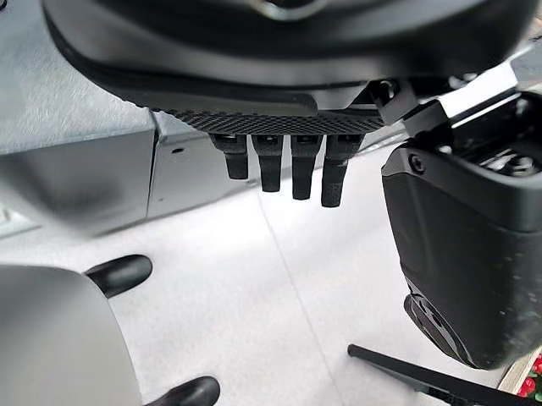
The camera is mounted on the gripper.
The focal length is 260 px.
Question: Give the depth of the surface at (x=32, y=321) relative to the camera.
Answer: roughly 0.176 m

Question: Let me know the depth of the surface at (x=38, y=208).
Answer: roughly 0.229 m

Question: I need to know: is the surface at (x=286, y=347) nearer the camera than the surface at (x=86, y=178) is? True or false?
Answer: false

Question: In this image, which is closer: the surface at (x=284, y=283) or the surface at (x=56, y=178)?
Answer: the surface at (x=56, y=178)

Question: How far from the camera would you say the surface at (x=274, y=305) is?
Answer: roughly 0.631 m

